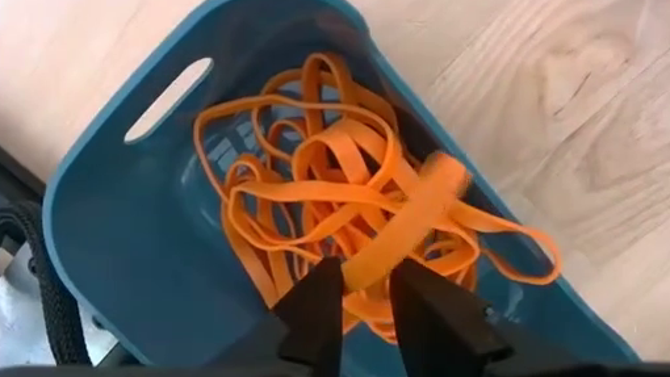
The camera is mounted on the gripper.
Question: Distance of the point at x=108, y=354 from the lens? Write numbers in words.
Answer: sixteen centimetres

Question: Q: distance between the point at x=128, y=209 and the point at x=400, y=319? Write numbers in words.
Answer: nine centimetres

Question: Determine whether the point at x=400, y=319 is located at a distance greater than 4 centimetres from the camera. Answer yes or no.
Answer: yes

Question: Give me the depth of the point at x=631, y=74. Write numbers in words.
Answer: fourteen centimetres

